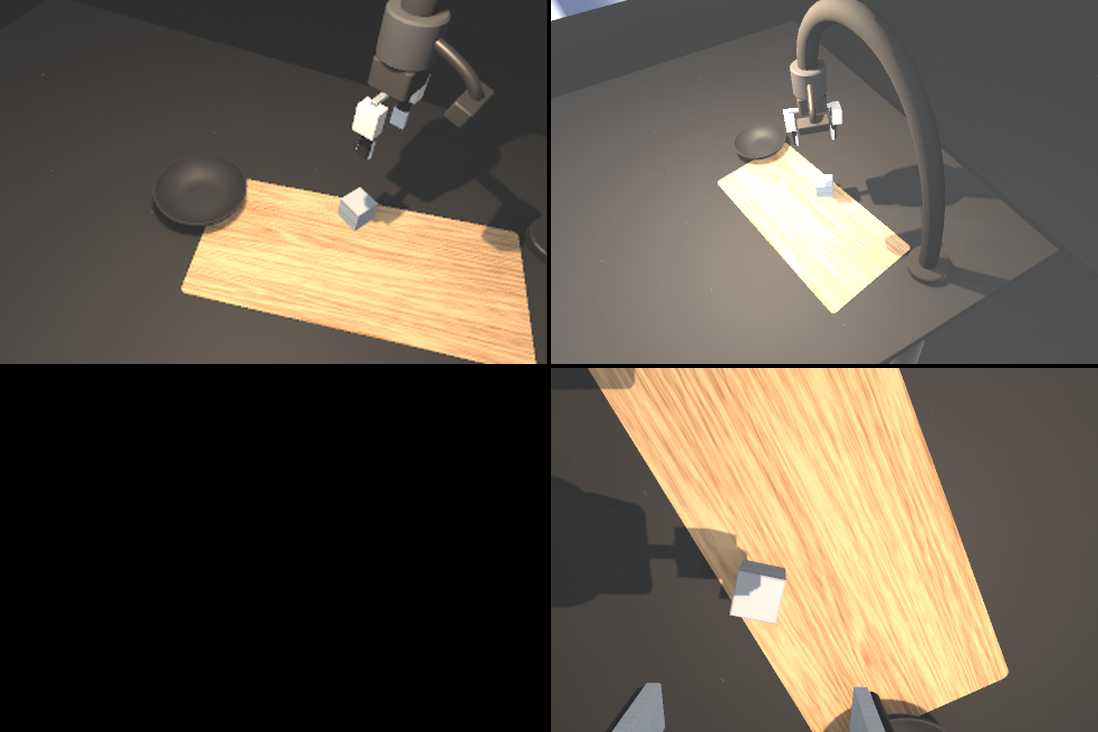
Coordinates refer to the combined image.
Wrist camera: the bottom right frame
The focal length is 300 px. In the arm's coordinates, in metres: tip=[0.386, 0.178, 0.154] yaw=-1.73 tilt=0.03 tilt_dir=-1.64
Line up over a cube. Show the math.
Cube: pixel (757, 592)
Spot straight below the gripper: (768, 586)
Gap right in the image ≈ -0.010 m
Gap up in the image ≈ -0.006 m
Image right, in the arm's axes = (cos(yaw), sin(yaw)) = (cos(-1.73), sin(-1.73)) = (-0.159, -0.987)
Image up, in the arm's axes = (-sin(yaw), cos(yaw)) = (0.987, -0.159)
Move = gap right × image right + gap up × image up = -0.010 × (-0.159, -0.987) + (-0.006) × (0.987, -0.159) = (-0.004, 0.011) m
Target = tip + move = (0.386, 0.178) + (-0.004, 0.011) = (0.382, 0.189) m
Length of the move = √((-0.004)² + 0.011²) = 0.012 m
Lined up already (within 0.02 m)? 0.012 < 0.02, so yes
